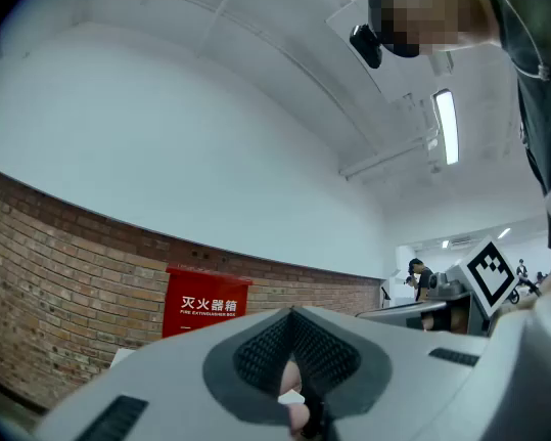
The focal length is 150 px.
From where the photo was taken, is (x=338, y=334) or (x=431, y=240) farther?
(x=431, y=240)

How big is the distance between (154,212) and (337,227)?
5.492ft

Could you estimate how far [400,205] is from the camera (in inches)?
107.41

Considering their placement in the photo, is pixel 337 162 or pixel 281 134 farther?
pixel 337 162

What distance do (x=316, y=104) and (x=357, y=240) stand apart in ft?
5.931

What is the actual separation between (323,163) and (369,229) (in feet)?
4.476

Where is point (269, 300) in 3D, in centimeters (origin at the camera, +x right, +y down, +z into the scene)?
(-5.6, 62.1, 111.5)

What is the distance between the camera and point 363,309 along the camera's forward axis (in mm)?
1917

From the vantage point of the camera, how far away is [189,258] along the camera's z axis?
878 millimetres

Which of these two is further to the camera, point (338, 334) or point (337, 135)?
point (337, 135)

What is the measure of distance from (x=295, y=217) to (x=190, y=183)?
84.2 centimetres

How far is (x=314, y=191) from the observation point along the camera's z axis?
156.1 centimetres

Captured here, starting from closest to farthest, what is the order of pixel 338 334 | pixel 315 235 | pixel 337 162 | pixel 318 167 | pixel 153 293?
1. pixel 338 334
2. pixel 153 293
3. pixel 315 235
4. pixel 318 167
5. pixel 337 162

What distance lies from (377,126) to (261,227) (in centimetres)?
217.5

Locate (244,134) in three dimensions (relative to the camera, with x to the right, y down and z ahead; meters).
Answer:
(-0.261, -0.709, 1.195)

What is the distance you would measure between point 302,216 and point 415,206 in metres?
2.881

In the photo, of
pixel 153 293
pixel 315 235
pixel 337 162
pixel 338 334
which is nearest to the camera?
pixel 338 334

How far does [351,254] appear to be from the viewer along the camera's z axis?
5.748 feet

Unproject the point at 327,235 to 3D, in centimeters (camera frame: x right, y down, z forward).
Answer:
(54.0, 15.8, 153.3)

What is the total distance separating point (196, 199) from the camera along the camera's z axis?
87.6 centimetres

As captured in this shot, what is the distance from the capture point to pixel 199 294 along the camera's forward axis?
532 millimetres

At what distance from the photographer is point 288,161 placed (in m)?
1.434

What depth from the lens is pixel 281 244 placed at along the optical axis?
116.6cm
